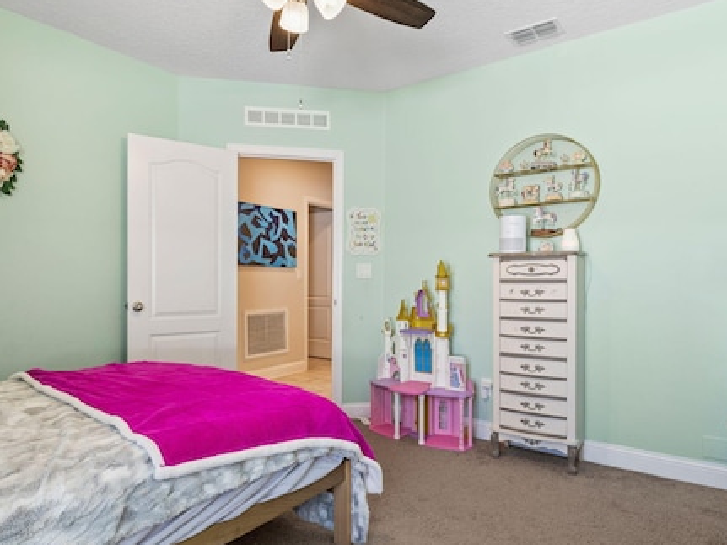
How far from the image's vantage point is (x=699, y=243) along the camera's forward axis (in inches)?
110

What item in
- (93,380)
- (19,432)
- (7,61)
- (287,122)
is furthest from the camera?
(287,122)

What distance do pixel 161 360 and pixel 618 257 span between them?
9.78 feet

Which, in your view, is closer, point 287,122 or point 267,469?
point 267,469

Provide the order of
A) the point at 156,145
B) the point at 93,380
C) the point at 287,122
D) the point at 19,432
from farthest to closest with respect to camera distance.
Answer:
the point at 287,122 → the point at 156,145 → the point at 93,380 → the point at 19,432

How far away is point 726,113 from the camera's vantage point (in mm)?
2749

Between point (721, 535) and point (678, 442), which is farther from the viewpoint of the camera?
point (678, 442)

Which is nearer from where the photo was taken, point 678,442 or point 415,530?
point 415,530

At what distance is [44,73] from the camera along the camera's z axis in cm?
286

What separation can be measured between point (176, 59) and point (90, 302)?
1.75 meters

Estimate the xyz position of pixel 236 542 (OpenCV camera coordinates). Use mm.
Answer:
(-530, 1126, 1994)

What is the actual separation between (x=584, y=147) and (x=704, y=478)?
1977mm

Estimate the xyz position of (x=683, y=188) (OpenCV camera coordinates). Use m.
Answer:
(1.77, -0.46, 2.84)

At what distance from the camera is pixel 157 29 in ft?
9.68

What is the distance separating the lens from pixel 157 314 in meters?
3.22

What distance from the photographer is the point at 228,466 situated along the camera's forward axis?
1479 mm

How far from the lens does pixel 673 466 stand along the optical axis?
9.18 ft

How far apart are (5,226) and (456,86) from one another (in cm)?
308

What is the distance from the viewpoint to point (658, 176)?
9.56 feet

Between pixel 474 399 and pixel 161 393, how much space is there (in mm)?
2384

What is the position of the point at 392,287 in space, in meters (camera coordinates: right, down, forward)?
(0.22, 0.13, 3.99)

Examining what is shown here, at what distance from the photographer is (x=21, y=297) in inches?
107

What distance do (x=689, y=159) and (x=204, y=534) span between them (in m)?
3.02
